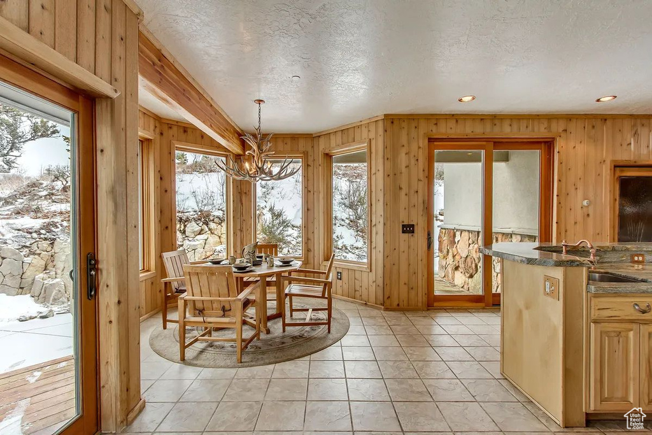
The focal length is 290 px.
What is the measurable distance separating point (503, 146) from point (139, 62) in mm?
4368

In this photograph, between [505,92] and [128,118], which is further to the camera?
[505,92]

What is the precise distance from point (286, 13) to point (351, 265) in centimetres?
338

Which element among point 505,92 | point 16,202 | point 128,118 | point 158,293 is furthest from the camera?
point 158,293

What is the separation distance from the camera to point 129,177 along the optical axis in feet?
5.97

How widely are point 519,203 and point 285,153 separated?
368 centimetres

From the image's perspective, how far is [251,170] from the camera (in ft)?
11.0

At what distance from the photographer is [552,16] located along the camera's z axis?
1.92 m

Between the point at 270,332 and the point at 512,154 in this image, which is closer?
the point at 270,332

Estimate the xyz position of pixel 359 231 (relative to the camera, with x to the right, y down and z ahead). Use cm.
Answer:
(53, 22, 453)

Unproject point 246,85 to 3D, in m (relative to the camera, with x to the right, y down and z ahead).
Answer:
(-0.82, -1.37, 2.95)

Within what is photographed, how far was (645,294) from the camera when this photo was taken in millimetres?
1738

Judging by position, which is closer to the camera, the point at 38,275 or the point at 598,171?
the point at 38,275

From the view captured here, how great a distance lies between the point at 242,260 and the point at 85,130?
80.8 inches

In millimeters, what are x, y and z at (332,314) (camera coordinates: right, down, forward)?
(89, 1290, 3775)

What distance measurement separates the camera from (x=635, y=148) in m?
3.90

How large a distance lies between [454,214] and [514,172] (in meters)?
1.04

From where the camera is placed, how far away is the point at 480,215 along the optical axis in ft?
13.3

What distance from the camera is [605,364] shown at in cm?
177

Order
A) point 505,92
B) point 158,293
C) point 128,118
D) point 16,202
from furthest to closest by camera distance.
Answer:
point 158,293 > point 505,92 > point 128,118 > point 16,202

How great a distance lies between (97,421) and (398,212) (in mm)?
3560

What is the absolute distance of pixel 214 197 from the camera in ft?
15.3

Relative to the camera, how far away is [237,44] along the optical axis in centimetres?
221
